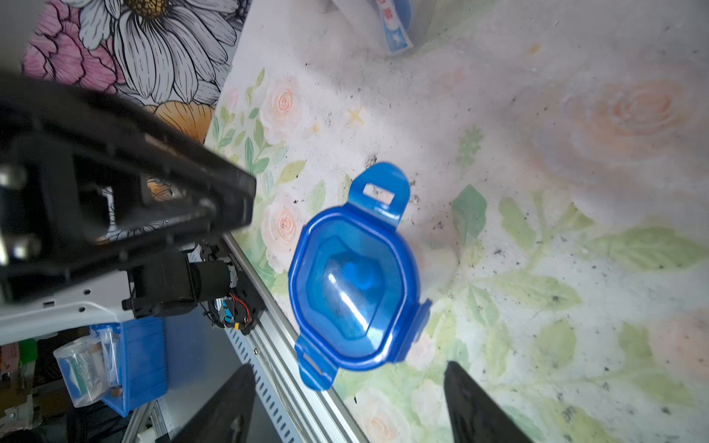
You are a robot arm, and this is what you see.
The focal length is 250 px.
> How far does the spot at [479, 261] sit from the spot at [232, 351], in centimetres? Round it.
44cm
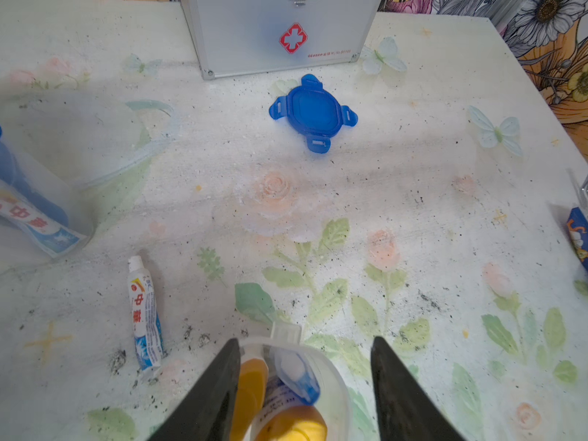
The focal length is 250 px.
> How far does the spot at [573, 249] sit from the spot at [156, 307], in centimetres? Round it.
56cm
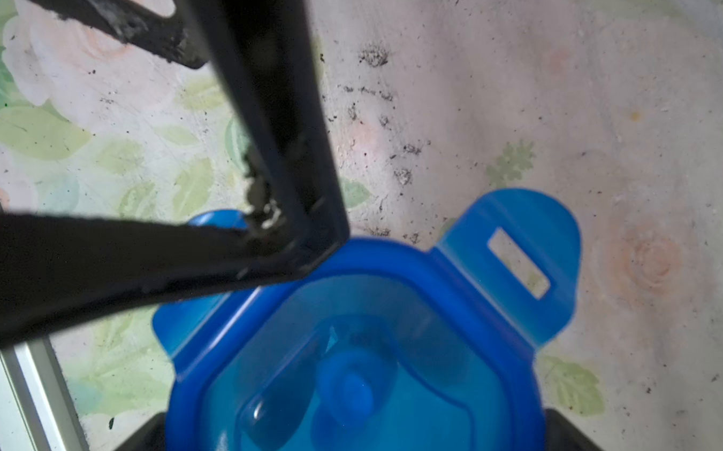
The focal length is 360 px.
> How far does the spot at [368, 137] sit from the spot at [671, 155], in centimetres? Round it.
19cm
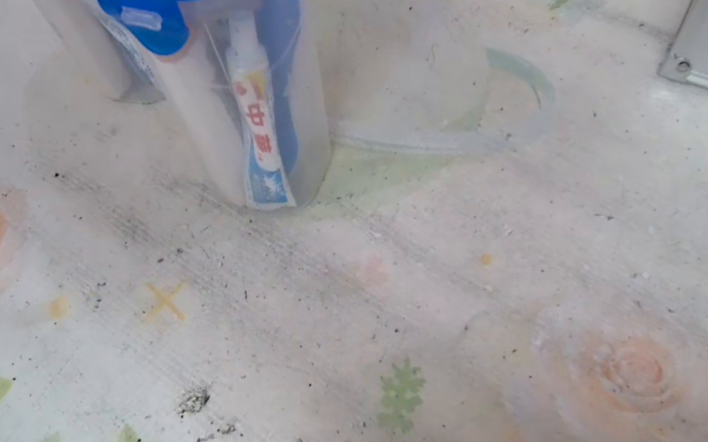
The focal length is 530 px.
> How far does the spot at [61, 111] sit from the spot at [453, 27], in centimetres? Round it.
27cm
